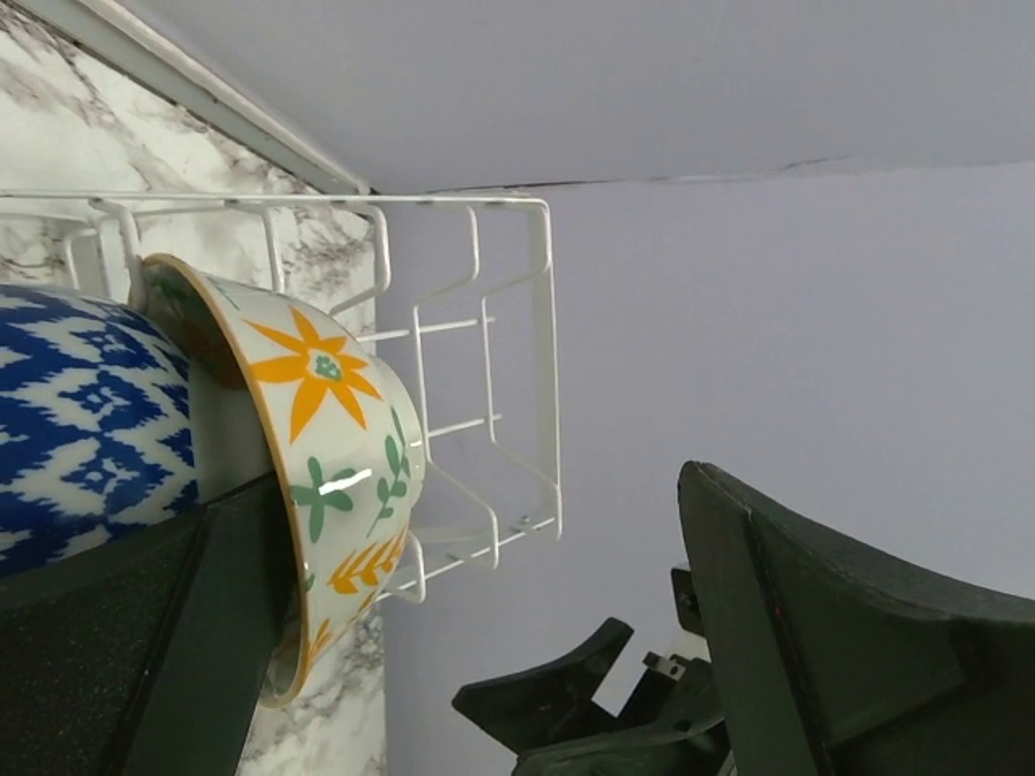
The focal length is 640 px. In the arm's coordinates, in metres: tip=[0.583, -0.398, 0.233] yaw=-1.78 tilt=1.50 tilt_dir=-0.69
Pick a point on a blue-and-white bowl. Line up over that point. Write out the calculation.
Blue-and-white bowl: at (81, 422)
Going straight down, the gripper lands at: (390, 477)
Offset right in the picture ~ -0.052 m
Offset up in the picture ~ 0.005 m
Picture right, in the arm's axes = (cos(yaw), sin(yaw)) = (cos(-1.78), sin(-1.78)) = (-0.208, -0.978)
Picture up, in the arm's axes = (-sin(yaw), cos(yaw)) = (0.978, -0.208)
Move = offset right * picture right + offset up * picture up = -0.052 * (-0.208, -0.978) + 0.005 * (0.978, -0.208) = (0.016, 0.050) m
Target = tip + move = (0.583, -0.398) + (0.016, 0.050) = (0.599, -0.348) m
Length of the move = sqrt(0.016**2 + 0.050**2) = 0.052 m
Lined up before the move (within 0.02 m)? 0.052 >= 0.02, so no
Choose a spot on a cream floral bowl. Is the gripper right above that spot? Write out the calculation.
Cream floral bowl: at (332, 437)
Going straight down, the gripper lands at: (390, 477)
Offset right in the picture ~ -0.018 m
Offset up in the picture ~ 0.007 m
Picture right, in the arm's axes = (cos(yaw), sin(yaw)) = (cos(-1.78), sin(-1.78)) = (-0.208, -0.978)
Picture up, in the arm's axes = (-sin(yaw), cos(yaw)) = (0.978, -0.208)
Move = offset right * picture right + offset up * picture up = -0.018 * (-0.208, -0.978) + 0.007 * (0.978, -0.208) = (0.011, 0.016) m
Target = tip + move = (0.583, -0.398) + (0.011, 0.016) = (0.594, -0.382) m
Length of the move = sqrt(0.011**2 + 0.016**2) = 0.019 m
Lined up (within 0.02 m)? 0.019 < 0.02, so yes
